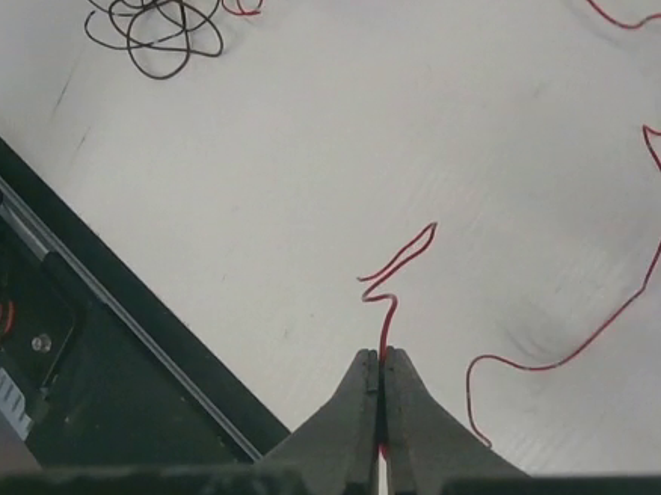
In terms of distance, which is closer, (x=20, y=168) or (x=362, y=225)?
(x=362, y=225)

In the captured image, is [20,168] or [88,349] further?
[20,168]

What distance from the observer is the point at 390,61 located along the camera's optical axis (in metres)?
0.33

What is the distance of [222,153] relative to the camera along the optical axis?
376mm

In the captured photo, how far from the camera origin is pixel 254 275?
0.36 metres

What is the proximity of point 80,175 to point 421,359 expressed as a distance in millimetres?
285

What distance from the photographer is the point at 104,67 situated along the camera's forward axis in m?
0.43

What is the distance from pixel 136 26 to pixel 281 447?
0.40m

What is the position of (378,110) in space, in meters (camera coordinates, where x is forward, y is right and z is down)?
(0.326, 0.026, -0.074)

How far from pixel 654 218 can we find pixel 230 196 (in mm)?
239

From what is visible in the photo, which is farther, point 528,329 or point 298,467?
point 528,329

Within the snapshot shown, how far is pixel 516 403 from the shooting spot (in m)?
0.28

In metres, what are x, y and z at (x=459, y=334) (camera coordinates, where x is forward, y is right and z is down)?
(0.293, 0.066, 0.044)

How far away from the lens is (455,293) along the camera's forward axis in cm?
29.6

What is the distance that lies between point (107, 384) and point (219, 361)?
9.3 centimetres

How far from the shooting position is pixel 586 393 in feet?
0.86

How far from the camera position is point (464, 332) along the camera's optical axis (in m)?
0.29

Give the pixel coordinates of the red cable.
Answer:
(654,153)
